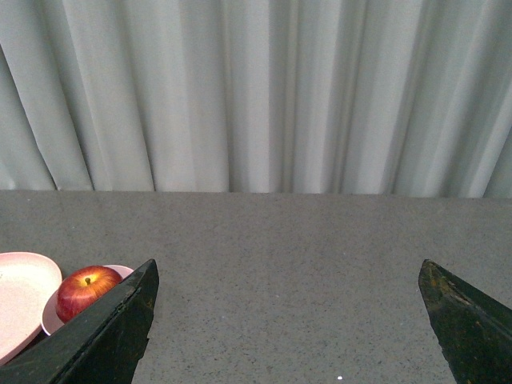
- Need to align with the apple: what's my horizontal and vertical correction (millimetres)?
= left by 207; down by 207
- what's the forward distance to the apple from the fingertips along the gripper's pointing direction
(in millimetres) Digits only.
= 194
